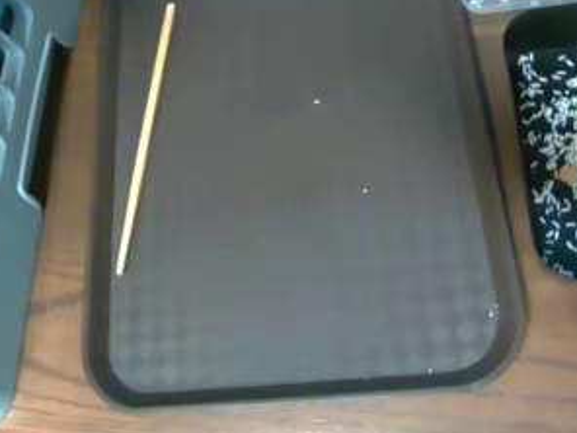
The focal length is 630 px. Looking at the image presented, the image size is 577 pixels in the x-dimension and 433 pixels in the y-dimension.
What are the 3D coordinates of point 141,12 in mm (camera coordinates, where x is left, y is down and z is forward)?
(133, -184, 553)

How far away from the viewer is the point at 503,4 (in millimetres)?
471

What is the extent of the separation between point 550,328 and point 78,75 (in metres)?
0.425

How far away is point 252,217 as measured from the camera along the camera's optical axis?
47.1 cm

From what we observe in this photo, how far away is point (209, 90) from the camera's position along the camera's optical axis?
0.512 meters

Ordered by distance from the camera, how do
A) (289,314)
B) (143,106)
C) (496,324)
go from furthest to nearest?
(143,106), (289,314), (496,324)

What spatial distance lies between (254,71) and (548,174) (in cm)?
23.4

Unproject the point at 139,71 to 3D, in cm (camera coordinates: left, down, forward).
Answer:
(12.9, -12.5, 53.3)

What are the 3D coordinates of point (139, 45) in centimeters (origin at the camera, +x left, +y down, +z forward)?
(13.2, -15.0, 54.2)

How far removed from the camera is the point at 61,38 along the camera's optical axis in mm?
543

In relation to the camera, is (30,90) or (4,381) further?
(30,90)

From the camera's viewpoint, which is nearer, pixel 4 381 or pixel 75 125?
pixel 4 381

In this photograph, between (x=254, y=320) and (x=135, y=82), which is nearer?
(x=254, y=320)

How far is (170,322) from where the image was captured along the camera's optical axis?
46.2cm

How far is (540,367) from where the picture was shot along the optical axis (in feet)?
1.311

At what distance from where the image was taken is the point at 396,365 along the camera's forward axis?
0.418 m

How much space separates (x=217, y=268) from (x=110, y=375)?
10.9 centimetres

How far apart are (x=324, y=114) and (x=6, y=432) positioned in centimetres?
33.5

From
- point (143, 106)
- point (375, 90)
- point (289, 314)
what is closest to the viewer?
point (289, 314)

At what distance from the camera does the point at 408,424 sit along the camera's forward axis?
1.335 ft

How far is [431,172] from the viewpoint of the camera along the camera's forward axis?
0.450 metres

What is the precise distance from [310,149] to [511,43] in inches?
6.44

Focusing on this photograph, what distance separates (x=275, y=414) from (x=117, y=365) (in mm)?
122
